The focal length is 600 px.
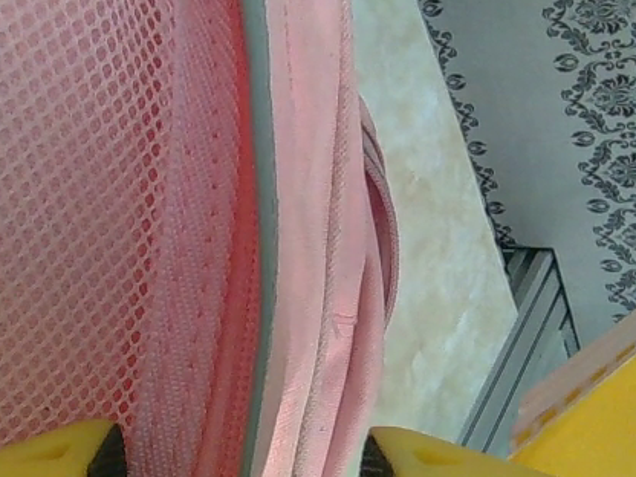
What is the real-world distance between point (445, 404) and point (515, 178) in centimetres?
19.9

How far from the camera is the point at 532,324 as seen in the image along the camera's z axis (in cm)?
51.1

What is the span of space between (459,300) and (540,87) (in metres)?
0.163

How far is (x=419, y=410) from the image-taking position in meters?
0.381

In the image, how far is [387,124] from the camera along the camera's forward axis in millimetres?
344

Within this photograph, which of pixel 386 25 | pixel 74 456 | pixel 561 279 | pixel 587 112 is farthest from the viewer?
pixel 561 279

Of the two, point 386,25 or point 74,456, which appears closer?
point 74,456

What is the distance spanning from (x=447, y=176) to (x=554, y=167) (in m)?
0.128

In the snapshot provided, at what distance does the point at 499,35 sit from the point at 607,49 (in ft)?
0.224

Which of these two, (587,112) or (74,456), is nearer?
(74,456)

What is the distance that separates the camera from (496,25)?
0.432 metres

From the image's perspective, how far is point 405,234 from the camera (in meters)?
0.362

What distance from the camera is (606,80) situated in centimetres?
42.0

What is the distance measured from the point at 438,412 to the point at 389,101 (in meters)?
0.199

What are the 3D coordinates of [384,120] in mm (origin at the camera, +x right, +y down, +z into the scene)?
(36, -66, 341)

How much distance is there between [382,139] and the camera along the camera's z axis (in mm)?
340

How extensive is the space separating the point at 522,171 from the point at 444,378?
0.620 feet

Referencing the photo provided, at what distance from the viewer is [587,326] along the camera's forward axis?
567 millimetres

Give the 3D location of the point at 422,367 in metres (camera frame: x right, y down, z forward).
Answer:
(0.063, 0.080, 0.383)

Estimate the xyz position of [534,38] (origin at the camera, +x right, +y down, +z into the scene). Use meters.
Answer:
(0.144, -0.135, 0.425)

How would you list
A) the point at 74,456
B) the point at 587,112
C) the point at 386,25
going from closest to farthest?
the point at 74,456 < the point at 386,25 < the point at 587,112

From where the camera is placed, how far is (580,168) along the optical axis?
471mm

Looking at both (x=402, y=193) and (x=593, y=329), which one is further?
(x=593, y=329)
